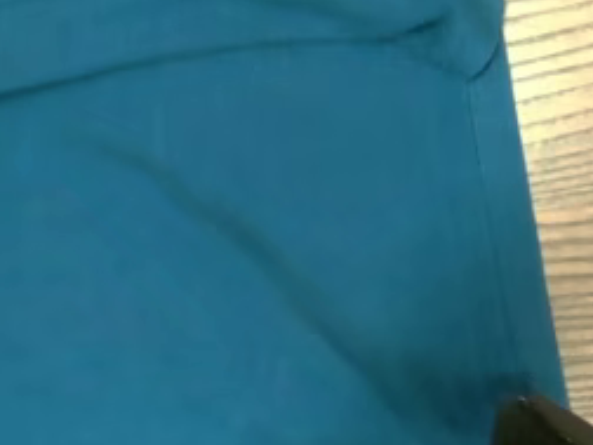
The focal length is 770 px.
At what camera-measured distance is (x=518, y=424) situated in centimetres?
9.4

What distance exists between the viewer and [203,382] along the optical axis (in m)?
0.43

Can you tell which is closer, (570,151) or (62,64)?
(570,151)

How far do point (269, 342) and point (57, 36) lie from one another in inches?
8.38

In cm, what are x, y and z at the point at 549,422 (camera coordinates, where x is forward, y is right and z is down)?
(8.6, 2.6, 2.1)

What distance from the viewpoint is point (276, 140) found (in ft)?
1.36

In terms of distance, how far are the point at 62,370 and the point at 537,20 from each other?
1.060ft

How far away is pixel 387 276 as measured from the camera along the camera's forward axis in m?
0.41

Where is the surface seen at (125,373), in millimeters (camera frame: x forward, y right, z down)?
(436, -98, 85)

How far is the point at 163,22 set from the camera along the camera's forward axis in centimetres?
41.7

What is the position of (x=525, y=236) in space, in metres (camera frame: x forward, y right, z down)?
(0.396, 0.112, 0.006)

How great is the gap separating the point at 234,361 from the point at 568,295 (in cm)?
17.4

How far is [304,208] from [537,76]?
0.443 feet

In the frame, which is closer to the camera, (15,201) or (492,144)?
(492,144)

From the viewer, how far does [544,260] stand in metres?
0.40

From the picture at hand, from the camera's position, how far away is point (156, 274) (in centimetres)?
43.1

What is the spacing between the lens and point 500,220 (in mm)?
397

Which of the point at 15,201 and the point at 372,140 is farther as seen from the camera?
the point at 15,201

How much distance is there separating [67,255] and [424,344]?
20.6cm

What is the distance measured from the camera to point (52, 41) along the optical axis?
42.9 centimetres
